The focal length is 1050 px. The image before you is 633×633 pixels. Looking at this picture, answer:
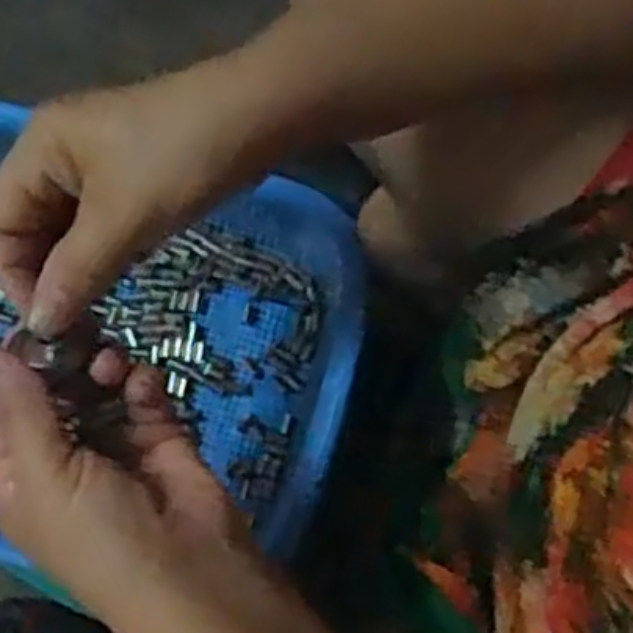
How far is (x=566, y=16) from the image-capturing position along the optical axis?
41.1 centimetres

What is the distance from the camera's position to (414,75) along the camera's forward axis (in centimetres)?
39.5

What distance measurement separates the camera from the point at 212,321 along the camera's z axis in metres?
0.565

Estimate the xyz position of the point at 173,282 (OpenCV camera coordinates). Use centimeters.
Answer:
(-7.8, -1.8, 56.8)

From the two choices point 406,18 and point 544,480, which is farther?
point 544,480

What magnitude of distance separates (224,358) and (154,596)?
21.8 centimetres

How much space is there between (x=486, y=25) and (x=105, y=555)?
238 mm

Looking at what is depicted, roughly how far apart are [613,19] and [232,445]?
0.279 metres

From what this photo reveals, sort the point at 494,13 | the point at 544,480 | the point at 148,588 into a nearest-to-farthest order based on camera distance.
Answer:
1. the point at 148,588
2. the point at 494,13
3. the point at 544,480

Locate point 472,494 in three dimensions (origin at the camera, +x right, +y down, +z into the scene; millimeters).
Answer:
(76, 87, 526)

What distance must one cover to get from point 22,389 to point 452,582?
22.2cm

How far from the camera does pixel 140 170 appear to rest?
0.371 metres

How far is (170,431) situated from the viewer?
42.3cm

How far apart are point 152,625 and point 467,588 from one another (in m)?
0.175

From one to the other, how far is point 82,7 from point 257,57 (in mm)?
679

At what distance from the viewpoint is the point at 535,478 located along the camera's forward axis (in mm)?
452

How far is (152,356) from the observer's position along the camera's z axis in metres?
0.559

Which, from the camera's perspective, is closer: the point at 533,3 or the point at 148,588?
the point at 148,588

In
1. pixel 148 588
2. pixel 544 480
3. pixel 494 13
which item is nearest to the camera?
pixel 148 588

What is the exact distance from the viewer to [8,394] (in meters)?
0.381

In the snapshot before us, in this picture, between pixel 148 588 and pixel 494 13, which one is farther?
pixel 494 13

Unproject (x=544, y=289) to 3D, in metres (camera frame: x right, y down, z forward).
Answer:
(0.105, -0.013, 0.492)

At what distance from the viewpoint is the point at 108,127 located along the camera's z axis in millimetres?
367
